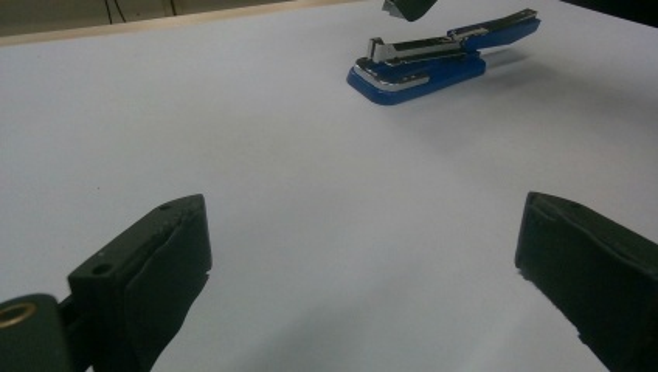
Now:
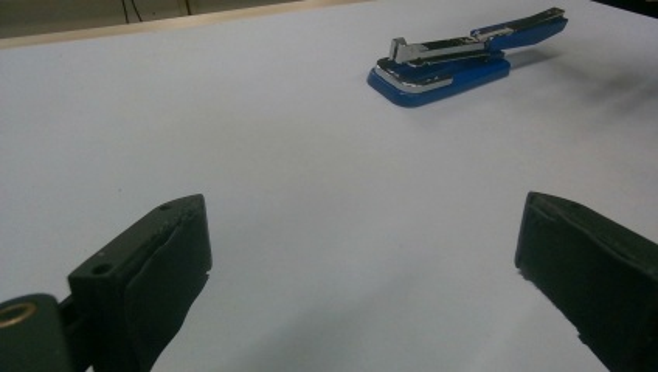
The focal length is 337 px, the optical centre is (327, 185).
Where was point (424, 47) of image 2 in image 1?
[400, 47]
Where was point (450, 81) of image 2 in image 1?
[427, 79]
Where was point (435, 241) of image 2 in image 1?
[408, 232]
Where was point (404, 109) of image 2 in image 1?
[382, 107]
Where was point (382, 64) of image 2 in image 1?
[361, 63]
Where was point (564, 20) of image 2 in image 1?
[537, 21]
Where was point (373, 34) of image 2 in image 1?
[354, 35]
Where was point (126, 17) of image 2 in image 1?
[109, 18]
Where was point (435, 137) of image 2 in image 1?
[411, 133]
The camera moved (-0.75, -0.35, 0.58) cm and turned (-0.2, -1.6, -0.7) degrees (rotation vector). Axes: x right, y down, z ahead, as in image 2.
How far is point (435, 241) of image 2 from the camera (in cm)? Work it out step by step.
In image 1: (408, 232)
Lens distortion: small
With the camera's turn undone = (408, 232) rotated by (0.2, 1.6, 0.7) degrees = (417, 232)
Parallax in x = 417 - 435 = -18 px
Pixels from centre = 417 - 327 = 90 px
Depth = (focal length * move right - pixels from centre * move ahead) / parallax = (337 * (-0.75) - 90 * 0.58) / (-18) = (-252.75 - 52.2) / (-18) = -304.95 / (-18) = 16.9 cm
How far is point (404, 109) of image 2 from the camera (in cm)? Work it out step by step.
In image 1: (382, 107)
Lens distortion: small
With the camera's turn undone = (382, 107) rotated by (0.2, 1.6, 0.7) degrees = (393, 106)
Parallax in x = 393 - 404 = -11 px
Pixels from centre = 393 - 327 = 66 px
Depth = (focal length * move right - pixels from centre * move ahead) / parallax = (337 * (-0.75) - 66 * 0.58) / (-11) = (-252.75 - 38.28) / (-11) = -291.03 / (-11) = 26.5 cm
